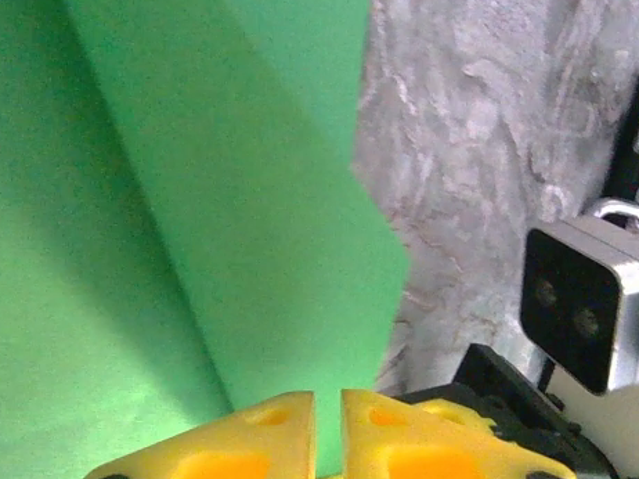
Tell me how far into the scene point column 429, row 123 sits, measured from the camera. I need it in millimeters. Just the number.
162
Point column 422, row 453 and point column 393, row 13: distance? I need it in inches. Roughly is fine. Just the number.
4
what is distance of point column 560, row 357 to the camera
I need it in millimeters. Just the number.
171
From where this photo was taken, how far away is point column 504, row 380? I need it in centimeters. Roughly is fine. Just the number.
20
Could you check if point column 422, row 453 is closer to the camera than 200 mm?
Yes.
